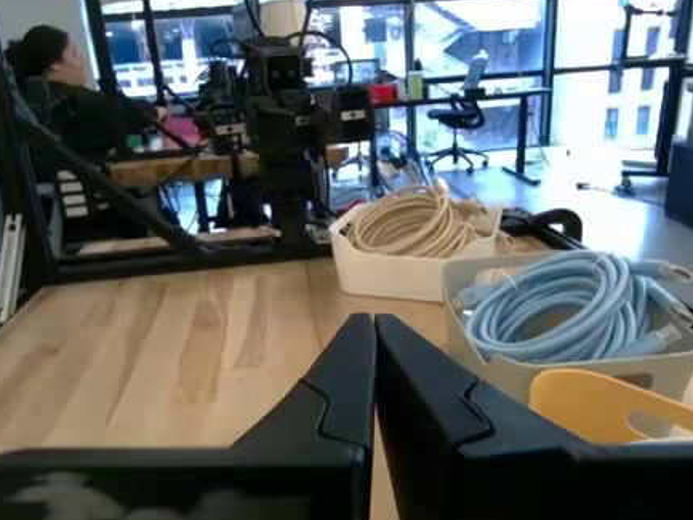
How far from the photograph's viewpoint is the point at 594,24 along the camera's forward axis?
4.15m

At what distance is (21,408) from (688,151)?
3.80 m

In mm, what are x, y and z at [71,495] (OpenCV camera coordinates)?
(-19, 16, 35)

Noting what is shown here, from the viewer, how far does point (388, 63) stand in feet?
13.53

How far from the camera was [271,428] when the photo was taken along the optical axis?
2.47 inches

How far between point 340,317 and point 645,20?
462.8 cm

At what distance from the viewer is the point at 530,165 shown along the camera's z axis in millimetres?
4530

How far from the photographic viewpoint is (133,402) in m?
0.46

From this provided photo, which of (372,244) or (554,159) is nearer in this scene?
(372,244)

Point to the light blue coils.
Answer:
(568, 303)

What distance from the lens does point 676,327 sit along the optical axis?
1.184ft

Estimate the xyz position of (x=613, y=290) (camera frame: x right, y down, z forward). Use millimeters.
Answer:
(190, 22, 375)

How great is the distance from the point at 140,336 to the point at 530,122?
4.39 meters

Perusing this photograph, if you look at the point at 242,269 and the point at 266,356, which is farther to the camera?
the point at 242,269

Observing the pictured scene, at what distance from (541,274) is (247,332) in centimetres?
30.7

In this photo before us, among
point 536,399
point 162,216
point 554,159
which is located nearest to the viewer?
point 536,399

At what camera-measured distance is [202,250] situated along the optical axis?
0.75 metres

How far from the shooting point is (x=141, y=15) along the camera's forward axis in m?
3.50

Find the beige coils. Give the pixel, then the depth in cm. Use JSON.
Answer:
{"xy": [424, 216], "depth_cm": 66.1}
